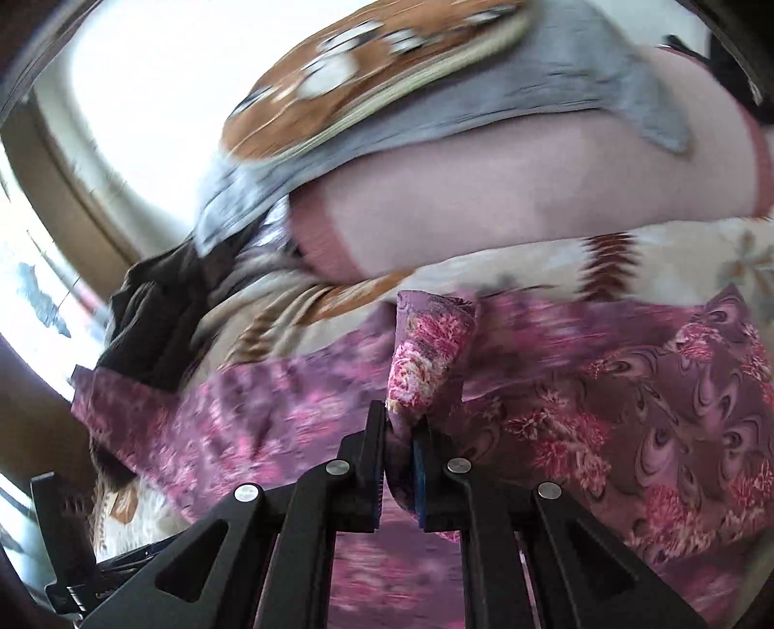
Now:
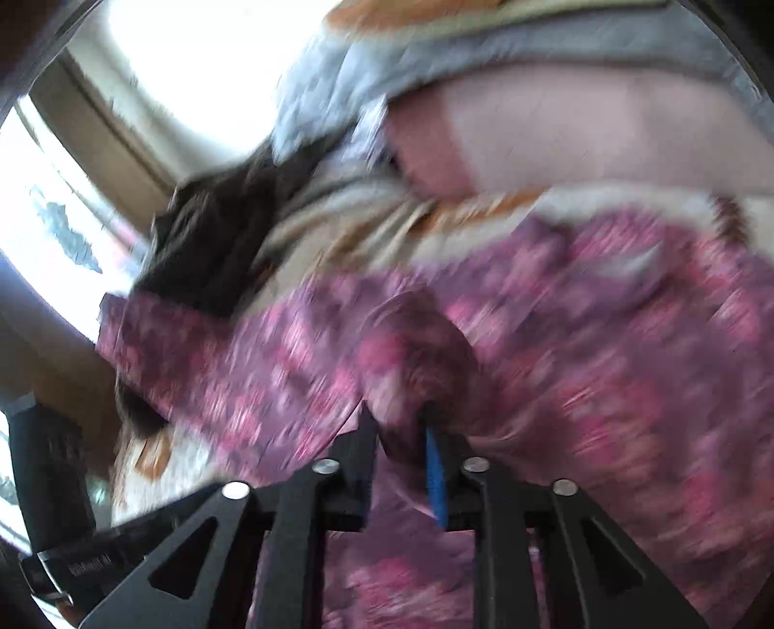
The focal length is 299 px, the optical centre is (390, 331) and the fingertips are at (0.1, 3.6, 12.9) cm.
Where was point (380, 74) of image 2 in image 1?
[261, 191]
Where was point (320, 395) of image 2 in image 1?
[231, 456]
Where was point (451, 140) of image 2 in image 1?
[334, 231]
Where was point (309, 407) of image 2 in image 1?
[224, 465]
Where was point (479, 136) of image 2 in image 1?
[356, 224]
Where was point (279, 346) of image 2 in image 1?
[207, 417]
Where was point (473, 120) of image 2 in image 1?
[349, 210]
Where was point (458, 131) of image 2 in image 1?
[338, 223]
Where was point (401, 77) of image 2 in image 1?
[279, 188]
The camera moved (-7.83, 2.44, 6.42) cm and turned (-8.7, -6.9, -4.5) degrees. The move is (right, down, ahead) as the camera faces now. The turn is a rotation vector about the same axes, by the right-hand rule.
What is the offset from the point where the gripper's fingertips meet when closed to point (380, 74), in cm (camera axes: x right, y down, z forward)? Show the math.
In image 1: (261, 191)
Lens distortion: too large to triangulate
Depth ~ 17.5 cm
Right of the camera ~ -0.8 cm
Down from the camera ~ -20.8 cm
Offset = (right, down, depth) - fingertips = (-0.8, -20.8, 17.5) - (0.1, 3.6, 12.9) = (-0.9, -24.4, 4.6) cm
Between the fingers? no
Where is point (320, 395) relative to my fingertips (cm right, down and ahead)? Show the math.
In image 1: (231, 456)
Lens distortion: too large to triangulate
Depth ~ 19.8 cm
Right of the camera ~ -4.8 cm
Down from the camera ~ 4.4 cm
Offset = (right, down, depth) - fingertips = (-4.8, 4.4, 19.8) - (0.1, 3.6, 12.9) = (-4.9, 0.8, 6.9) cm
Between the fingers? no
